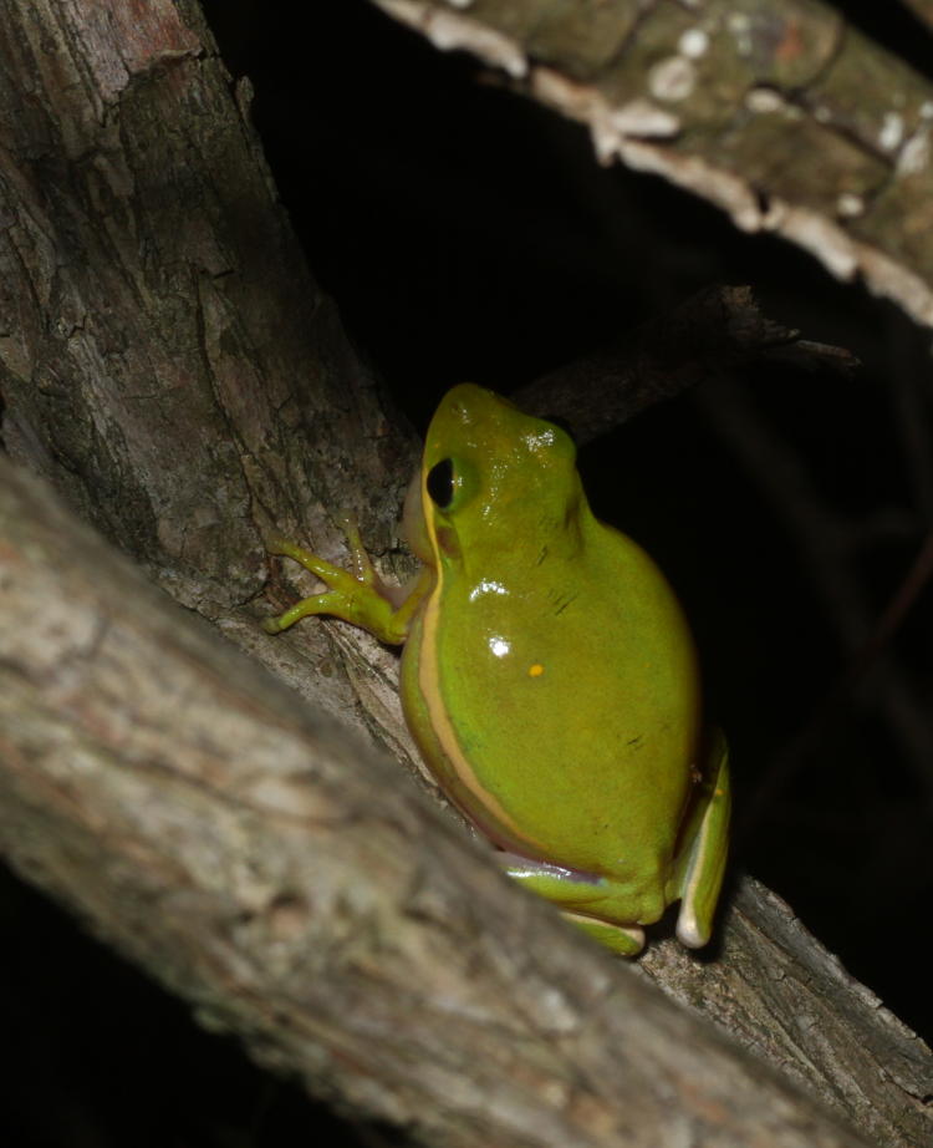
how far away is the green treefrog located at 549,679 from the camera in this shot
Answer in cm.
I'd say 16.6 cm.

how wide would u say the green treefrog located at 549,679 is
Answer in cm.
It's about 2.6 cm across.

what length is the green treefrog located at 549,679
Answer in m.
Around 0.052 m long.

